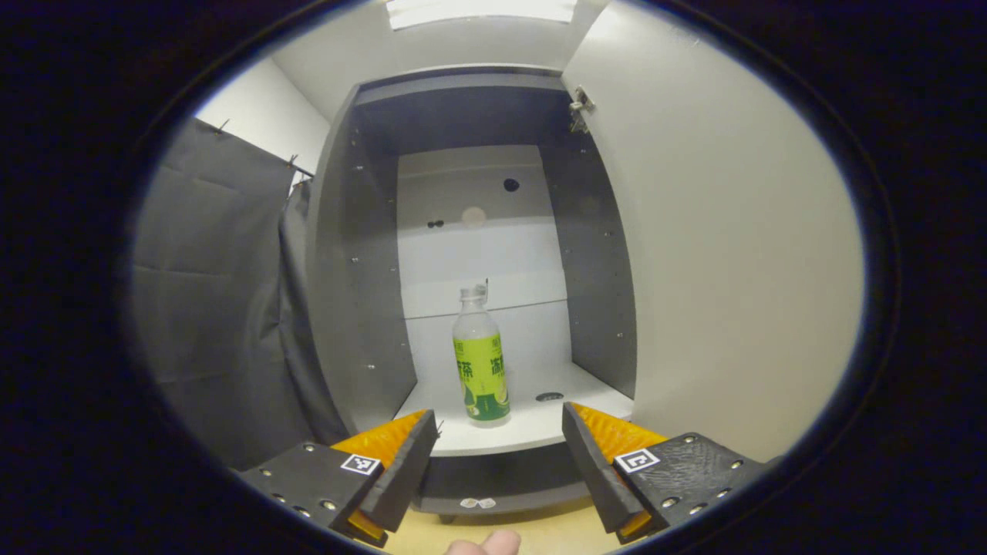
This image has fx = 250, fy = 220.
[request] Width across the green-labelled bottle, please. Answer in cm. Round it. Use a full sentence.
[reply] The green-labelled bottle is roughly 6 cm across.
[request] Please give distance of the green-labelled bottle at (480,358) from the open cabinet at (370,254). Answer in cm. Round it. Use a full sentence.
[reply] The green-labelled bottle and the open cabinet sit about 26 cm from each other.
[request] Which of the open cabinet or the green-labelled bottle is the shorter distance from the camera? Use a full sentence.
[reply] Looking at the open cabinet and the green-labelled bottle, what sits nearer the lens is the green-labelled bottle.
